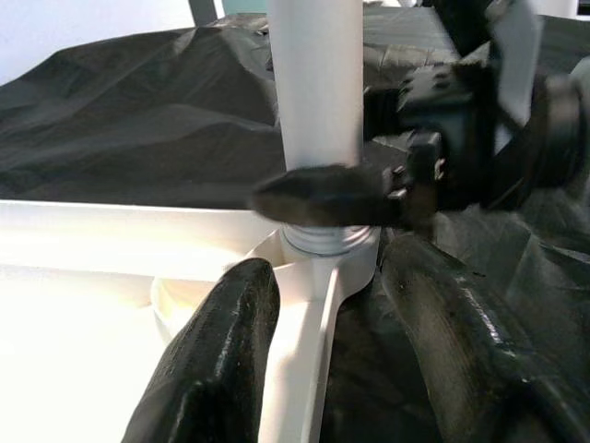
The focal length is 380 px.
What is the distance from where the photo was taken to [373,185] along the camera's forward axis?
0.509ft

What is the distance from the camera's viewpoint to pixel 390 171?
0.16m

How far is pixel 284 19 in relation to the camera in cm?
14.0

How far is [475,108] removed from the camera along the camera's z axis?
0.465 feet

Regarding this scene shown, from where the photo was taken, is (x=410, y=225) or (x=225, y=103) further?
(x=225, y=103)

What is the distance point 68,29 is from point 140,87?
0.709 feet

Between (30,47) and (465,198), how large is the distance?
1.983 ft

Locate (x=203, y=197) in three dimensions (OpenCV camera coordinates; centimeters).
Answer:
(-7.3, -1.7, 27.7)

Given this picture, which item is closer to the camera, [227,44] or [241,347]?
[241,347]

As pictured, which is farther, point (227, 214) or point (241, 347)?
point (227, 214)

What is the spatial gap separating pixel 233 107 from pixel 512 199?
0.29 metres

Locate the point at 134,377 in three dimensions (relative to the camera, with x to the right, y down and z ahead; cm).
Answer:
(-7.8, 7.2, 17.1)

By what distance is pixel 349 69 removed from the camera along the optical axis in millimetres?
149

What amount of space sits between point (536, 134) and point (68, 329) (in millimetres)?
236

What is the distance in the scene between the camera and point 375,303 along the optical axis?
200mm

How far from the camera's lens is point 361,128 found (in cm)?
16.8

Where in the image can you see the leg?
(317, 83)

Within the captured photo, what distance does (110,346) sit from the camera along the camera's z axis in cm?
18.5
